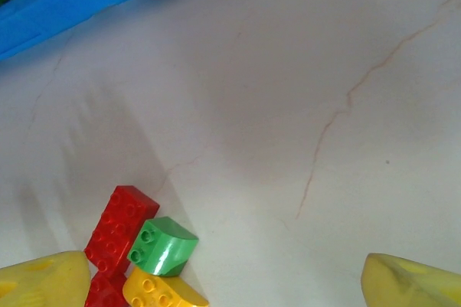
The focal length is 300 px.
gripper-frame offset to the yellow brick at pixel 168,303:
left: 3.9 centimetres, then down: 10.9 centimetres, then forward: 7.0 centimetres
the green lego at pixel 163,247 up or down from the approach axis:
down
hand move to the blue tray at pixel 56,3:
left: 12.9 centimetres, then up: 7.7 centimetres, then forward: 18.4 centimetres
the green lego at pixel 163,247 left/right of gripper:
left
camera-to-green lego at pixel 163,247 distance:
20.6 centimetres
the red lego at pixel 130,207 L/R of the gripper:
left
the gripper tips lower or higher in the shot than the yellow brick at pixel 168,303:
higher
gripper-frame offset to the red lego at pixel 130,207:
left: 7.0 centimetres, then down: 6.0 centimetres, then forward: 11.4 centimetres
